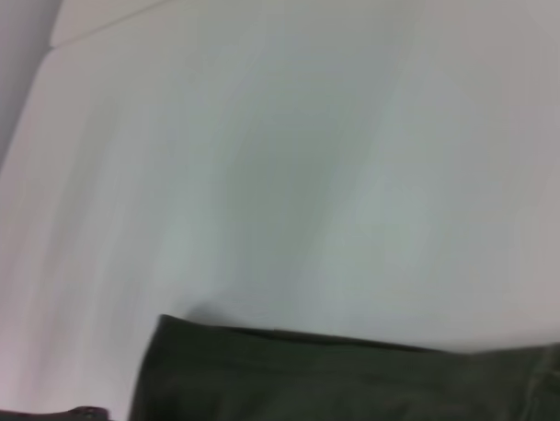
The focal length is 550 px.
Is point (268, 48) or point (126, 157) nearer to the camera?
point (268, 48)

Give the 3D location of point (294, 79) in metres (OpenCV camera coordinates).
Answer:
(0.009, -0.083, 0.356)

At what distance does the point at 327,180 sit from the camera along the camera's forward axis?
0.306m

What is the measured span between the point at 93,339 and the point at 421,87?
295 mm

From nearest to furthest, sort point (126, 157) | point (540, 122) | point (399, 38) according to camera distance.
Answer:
point (540, 122) → point (399, 38) → point (126, 157)

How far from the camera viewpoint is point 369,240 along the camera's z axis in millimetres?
273

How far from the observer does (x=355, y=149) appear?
30.0 cm

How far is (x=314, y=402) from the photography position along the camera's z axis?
25.9 centimetres

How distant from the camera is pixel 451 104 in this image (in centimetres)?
26.8

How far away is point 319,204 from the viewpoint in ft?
1.000

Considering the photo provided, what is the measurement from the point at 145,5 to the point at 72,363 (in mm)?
344

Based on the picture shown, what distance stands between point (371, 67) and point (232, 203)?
0.392 feet

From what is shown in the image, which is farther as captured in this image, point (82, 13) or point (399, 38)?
point (82, 13)

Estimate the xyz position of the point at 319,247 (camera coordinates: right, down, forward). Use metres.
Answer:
(0.021, 0.019, 0.294)

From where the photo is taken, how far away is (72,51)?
0.660 m

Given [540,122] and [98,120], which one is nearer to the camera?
[540,122]

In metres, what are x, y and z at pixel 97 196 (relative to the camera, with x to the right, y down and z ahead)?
(-0.160, -0.012, 0.493)

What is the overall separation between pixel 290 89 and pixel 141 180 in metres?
0.159

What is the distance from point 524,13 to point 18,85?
0.693 meters

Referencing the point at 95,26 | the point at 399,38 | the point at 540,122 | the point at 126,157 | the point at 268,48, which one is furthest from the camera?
the point at 95,26

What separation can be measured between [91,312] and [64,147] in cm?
22.0

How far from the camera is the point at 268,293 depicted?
12.09 inches

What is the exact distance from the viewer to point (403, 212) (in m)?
0.266
